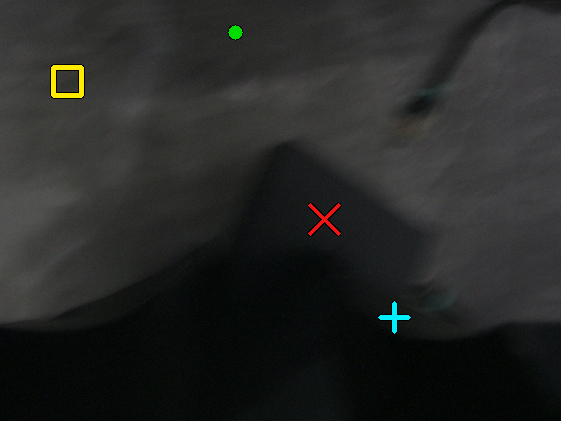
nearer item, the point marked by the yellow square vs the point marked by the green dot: the point marked by the yellow square
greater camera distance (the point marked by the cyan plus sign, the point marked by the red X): the point marked by the red X
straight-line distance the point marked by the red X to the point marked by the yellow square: 0.12 metres
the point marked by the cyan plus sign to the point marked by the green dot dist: 0.15 metres
